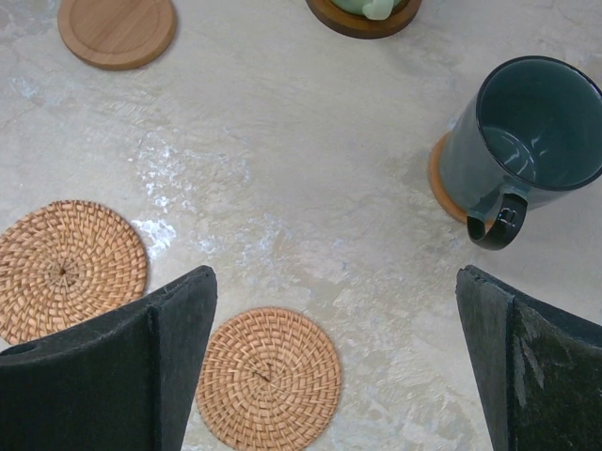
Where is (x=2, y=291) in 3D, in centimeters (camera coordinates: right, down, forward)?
(-20.1, 4.5, 29.4)

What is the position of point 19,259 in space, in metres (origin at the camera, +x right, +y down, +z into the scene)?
(-0.194, 0.024, 0.300)

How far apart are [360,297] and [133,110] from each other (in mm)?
229

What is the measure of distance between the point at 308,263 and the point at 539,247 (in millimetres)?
187

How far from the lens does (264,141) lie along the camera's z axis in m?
0.330

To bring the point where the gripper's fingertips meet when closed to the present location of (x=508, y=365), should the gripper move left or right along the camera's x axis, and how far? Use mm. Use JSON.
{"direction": "right", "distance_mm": 40}

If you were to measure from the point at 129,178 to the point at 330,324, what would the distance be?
18.6cm

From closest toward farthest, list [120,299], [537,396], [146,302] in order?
[537,396], [146,302], [120,299]

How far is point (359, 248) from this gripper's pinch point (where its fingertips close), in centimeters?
16.3

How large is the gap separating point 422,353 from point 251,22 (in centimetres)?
30.7

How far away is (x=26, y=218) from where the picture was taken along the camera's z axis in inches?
12.10

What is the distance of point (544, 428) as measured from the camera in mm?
81

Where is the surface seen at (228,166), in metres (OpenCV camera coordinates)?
(-0.055, -0.045, 0.324)

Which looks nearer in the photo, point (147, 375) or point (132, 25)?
point (147, 375)

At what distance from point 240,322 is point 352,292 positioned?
0.083 meters

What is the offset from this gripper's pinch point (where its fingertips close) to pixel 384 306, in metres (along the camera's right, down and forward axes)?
(0.049, 0.043, 0.149)

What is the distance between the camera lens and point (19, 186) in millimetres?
317

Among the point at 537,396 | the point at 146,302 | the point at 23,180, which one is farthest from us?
the point at 23,180

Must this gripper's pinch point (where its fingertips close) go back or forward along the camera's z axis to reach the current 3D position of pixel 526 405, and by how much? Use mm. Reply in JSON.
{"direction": "back", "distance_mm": 59}

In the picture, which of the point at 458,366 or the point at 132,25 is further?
the point at 132,25

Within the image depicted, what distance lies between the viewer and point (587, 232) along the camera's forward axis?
31.5 cm

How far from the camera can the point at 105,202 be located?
1.034 feet

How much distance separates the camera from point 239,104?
0.338 m

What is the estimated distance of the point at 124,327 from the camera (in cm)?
9.2

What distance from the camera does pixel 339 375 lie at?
0.281m

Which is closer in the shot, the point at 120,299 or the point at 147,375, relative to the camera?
the point at 147,375

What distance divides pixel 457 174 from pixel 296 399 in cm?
19.2
